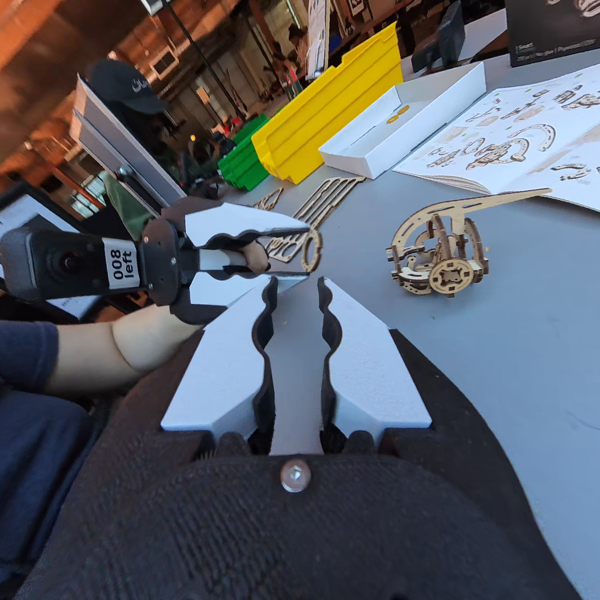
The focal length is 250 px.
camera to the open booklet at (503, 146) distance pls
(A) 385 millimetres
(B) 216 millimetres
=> B
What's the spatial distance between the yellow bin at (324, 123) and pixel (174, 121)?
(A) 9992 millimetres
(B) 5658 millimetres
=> B
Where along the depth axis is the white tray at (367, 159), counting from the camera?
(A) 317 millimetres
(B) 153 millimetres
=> A
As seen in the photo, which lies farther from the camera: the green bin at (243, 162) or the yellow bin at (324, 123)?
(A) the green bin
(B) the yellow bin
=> A
